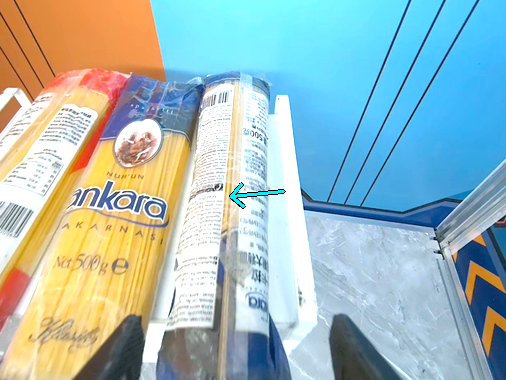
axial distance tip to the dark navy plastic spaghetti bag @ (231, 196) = 10.4 cm
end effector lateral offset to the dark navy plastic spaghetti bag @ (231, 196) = 0.4 cm left
